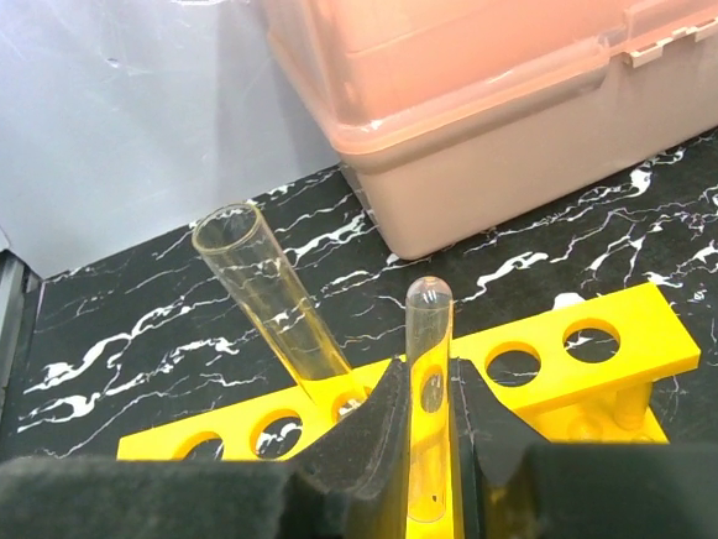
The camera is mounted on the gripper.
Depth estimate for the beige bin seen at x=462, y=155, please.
0.324 meters
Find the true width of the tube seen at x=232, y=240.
0.017 meters
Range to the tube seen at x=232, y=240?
0.137 meters
